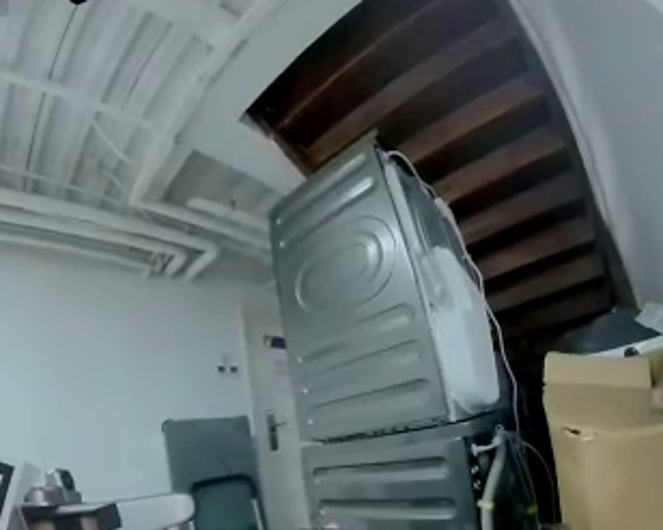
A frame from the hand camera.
Question: From where this photo was taken, how far away is the point at column 392, row 263?
Answer: Around 0.83m

Question: From where this photo was taken, how far away is the point at column 173, row 358?
Answer: Around 2.08m

Question: From where this photo was taken, how far away is the point at column 321, row 162?
Answer: Around 1.78m

Question: From where this photo was taken, how far away is the point at column 80, row 207?
Answer: Around 1.68m

Question: From where this photo was taken, how far away is the point at column 323, row 397?
Answer: Around 0.84m

Question: From where this photo was taken, how far away is the point at column 263, row 123?
Answer: Around 1.72m

Question: Guess how far the point at column 188, row 307 is from the lens.
Answer: Around 2.38m

